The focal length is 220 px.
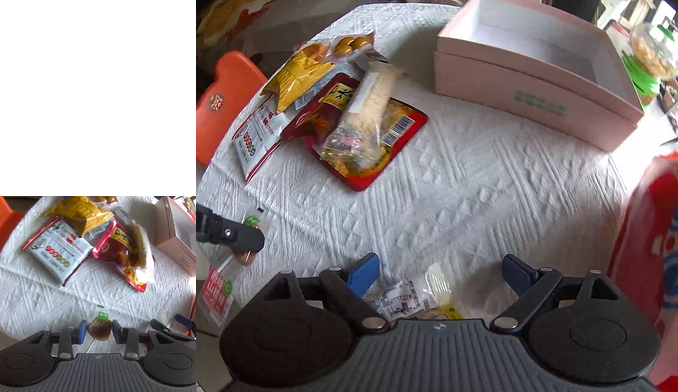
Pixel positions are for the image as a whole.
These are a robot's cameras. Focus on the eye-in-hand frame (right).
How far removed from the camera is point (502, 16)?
0.795 feet

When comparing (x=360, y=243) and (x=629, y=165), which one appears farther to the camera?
(x=629, y=165)

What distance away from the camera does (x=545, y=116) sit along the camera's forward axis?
18.8cm

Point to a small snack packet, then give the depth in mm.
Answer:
(407,294), 141 mm

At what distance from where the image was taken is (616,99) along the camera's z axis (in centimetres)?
13.1

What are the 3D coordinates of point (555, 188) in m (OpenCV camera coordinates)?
(0.100, -0.013, 0.176)

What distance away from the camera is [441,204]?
0.566 feet

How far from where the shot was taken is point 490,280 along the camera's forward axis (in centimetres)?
15.3

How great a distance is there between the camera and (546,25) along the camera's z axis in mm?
227

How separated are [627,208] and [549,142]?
102 mm

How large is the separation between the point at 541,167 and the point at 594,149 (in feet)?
0.253

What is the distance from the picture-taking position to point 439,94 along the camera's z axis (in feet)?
0.696

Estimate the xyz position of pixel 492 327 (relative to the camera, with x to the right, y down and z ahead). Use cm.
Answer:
(1.5, 3.6, 5.7)

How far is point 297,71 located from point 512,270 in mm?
285

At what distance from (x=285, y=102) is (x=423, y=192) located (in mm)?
193

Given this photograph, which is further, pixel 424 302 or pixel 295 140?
pixel 295 140

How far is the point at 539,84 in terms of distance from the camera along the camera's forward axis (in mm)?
157

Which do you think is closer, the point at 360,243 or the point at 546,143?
the point at 360,243
